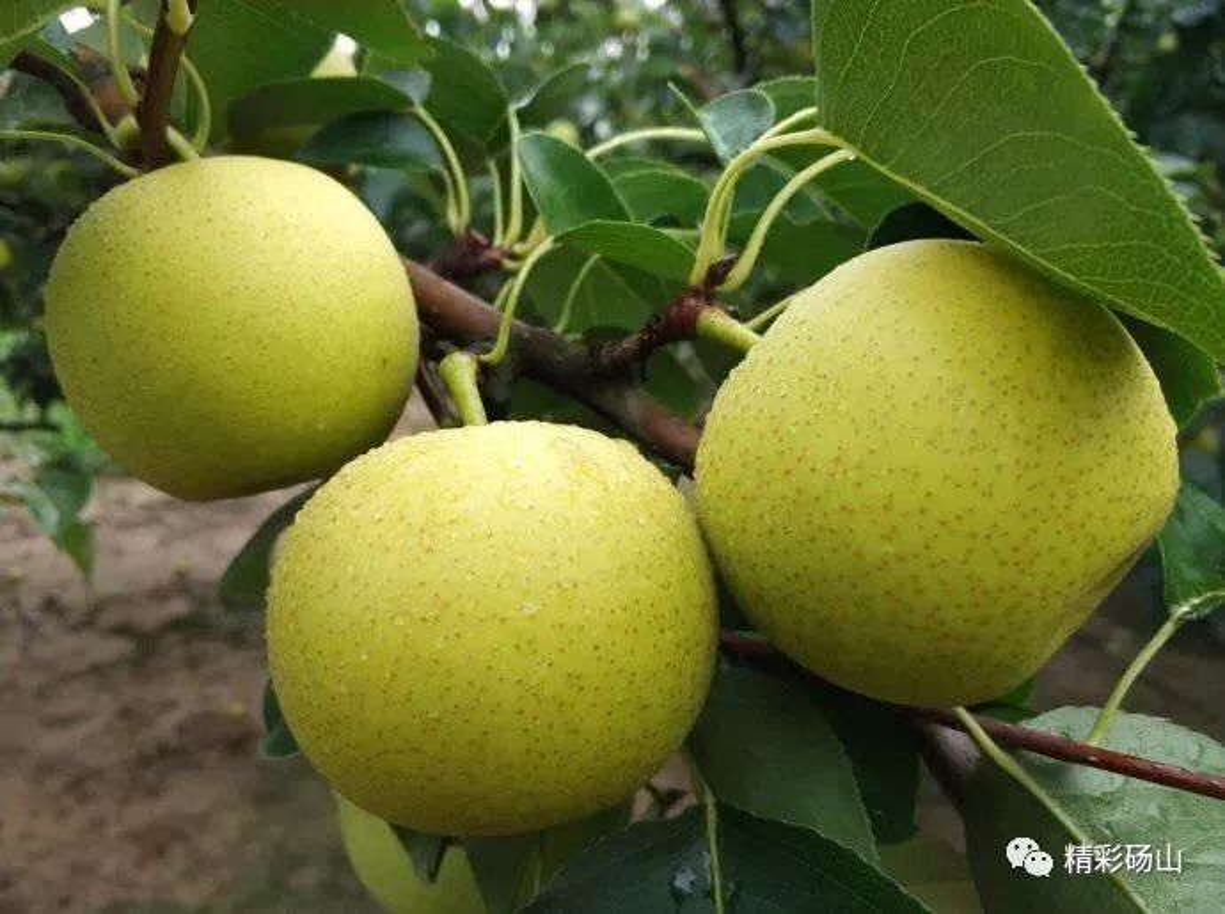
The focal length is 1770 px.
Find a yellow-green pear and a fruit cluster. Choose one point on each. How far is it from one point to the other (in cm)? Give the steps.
Yellow-green pear: pixel (934, 471), depth ≈ 30.7 cm
Fruit cluster: pixel (570, 538), depth ≈ 32.2 cm
Offset in the image plane ≈ 6.5 cm
Depth offset = 32.2 - 30.7 = 1.5 cm
Total distance = √(offset in the image plane² + depth offset²) = √(6.5² + 1.5²) = 6.7 cm
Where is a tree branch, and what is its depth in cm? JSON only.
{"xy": [554, 366], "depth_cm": 40.4}
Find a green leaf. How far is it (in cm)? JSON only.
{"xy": [778, 758], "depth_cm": 36.8}
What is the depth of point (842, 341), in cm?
31.8
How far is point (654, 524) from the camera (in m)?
0.334
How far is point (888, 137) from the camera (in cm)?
31.5
